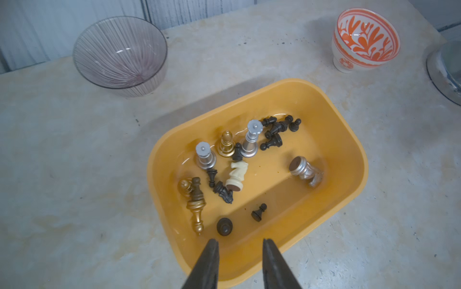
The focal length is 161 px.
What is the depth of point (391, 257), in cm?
23.1
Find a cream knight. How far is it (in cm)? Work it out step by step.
Position in the image: (236, 174)
Edges: (232, 190), (239, 161)
Apparent size = √((239 - 232)² + (190 - 161)²) = 30 px
True size ≈ 4.0 cm
Distance from the camera = focal length · true size / apparent size = 161 · 4.0 / 30 = 21.5 cm
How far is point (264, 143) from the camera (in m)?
0.247
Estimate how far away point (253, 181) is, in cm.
23.7
